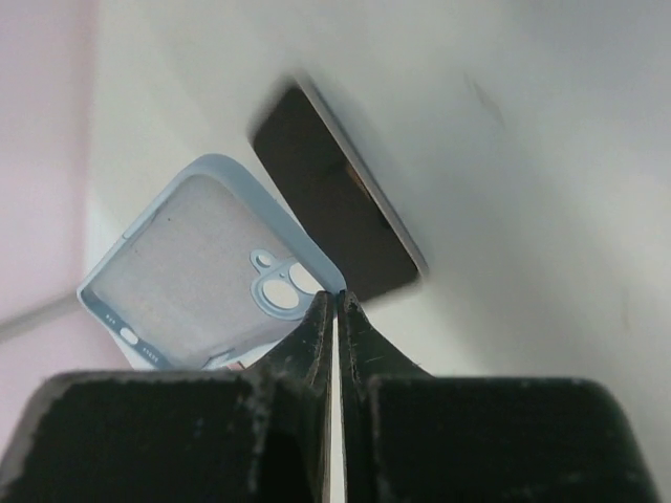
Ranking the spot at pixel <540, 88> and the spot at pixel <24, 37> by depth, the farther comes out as the spot at pixel <24, 37>.
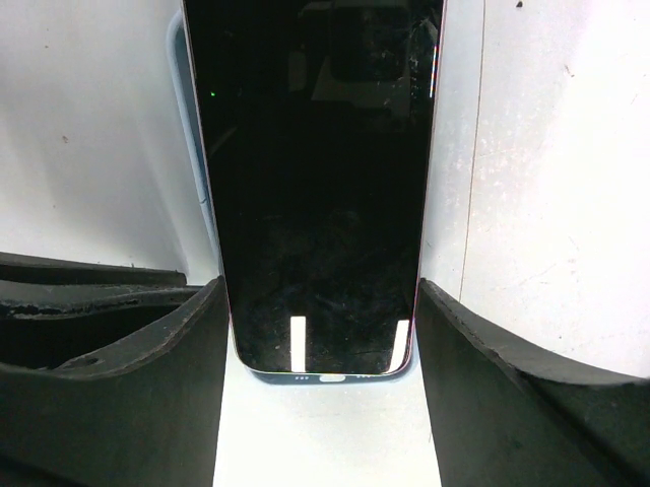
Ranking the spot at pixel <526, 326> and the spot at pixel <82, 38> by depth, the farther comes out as the spot at pixel <526, 326>.
